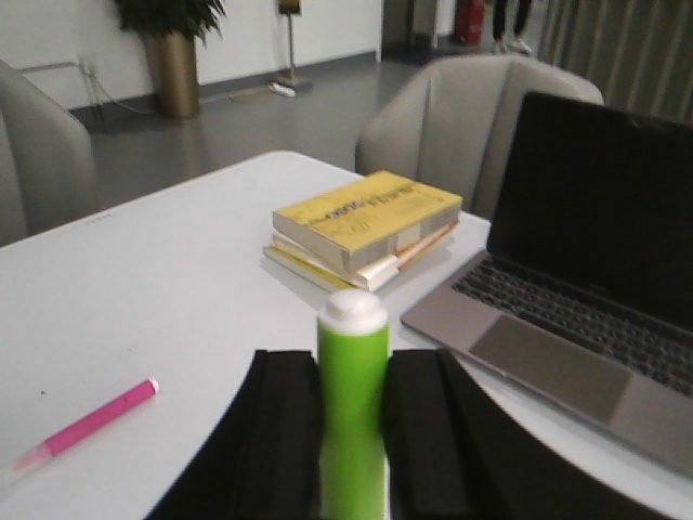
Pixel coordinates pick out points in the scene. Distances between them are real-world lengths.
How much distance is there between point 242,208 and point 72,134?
1.384ft

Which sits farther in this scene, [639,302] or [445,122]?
[445,122]

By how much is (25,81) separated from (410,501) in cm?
111.5

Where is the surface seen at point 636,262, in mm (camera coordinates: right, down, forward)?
(334, 17, 612)

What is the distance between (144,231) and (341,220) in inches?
11.55

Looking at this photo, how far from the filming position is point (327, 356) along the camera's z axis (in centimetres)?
10.6

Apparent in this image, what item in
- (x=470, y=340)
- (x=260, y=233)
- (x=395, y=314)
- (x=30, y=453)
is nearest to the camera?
(x=30, y=453)

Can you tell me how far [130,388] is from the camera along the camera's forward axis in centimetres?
49.5

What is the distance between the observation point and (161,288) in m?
0.63

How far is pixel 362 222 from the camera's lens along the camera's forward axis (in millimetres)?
652

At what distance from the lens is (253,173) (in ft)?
3.09

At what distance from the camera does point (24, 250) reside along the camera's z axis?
0.69 m

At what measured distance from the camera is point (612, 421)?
0.47 meters

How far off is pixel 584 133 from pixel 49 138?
0.89 metres

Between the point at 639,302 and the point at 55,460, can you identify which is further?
the point at 639,302

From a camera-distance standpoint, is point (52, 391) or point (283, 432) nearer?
point (283, 432)

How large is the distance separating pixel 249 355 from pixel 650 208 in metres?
0.46

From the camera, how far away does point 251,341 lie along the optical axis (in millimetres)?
556

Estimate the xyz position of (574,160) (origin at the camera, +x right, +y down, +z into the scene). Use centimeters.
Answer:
(27.0, -10.1, 62.7)

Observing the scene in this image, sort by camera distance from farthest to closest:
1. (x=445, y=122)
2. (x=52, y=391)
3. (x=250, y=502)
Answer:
(x=445, y=122) > (x=52, y=391) > (x=250, y=502)

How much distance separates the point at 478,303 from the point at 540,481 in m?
0.56

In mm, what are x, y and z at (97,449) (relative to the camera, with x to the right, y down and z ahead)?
(-198, 163, 436)

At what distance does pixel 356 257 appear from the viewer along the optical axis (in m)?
0.60
